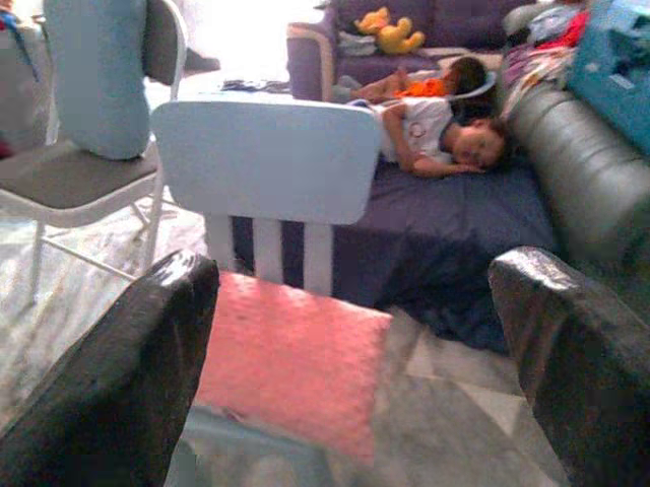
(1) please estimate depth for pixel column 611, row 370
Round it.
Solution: Looks like 6 cm.
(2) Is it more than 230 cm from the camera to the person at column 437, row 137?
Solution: no
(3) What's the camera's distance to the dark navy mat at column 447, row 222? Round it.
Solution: I'd estimate 103 cm.
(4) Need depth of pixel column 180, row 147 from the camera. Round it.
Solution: 65 cm, roughly.
